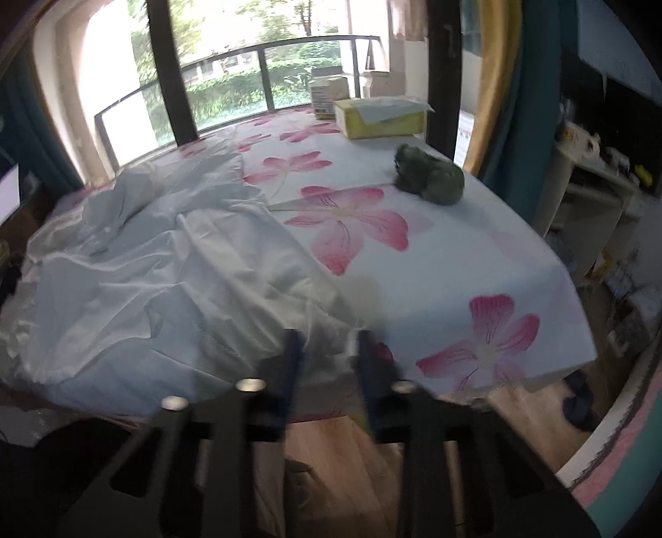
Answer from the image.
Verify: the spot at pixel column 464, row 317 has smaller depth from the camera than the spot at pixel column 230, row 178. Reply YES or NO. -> YES
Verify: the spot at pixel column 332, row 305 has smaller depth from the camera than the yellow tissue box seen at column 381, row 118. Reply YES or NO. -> YES
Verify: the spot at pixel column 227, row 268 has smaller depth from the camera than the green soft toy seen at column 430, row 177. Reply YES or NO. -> YES
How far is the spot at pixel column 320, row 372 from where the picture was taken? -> around 4.8 inches
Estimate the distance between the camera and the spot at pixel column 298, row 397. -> around 4.7 inches
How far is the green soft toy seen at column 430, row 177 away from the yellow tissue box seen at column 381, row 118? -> around 6.4 inches
